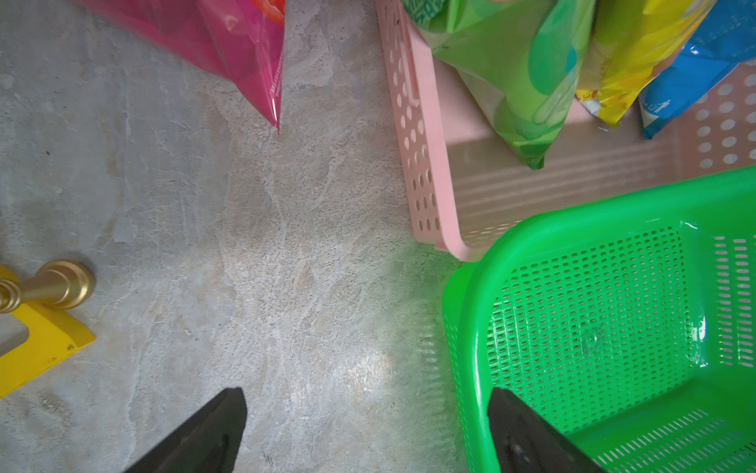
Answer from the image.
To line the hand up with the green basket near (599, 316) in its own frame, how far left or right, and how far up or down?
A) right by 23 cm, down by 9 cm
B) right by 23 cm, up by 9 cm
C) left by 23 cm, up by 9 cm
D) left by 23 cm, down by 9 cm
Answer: A
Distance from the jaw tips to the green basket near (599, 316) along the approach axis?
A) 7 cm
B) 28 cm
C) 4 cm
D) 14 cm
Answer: D
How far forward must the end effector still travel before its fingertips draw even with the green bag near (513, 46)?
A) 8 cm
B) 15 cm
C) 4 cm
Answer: A
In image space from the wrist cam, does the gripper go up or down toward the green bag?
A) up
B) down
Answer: A
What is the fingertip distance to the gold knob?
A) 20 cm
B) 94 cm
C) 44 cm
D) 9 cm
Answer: A
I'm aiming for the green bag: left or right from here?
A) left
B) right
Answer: B
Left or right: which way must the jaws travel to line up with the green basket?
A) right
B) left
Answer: A
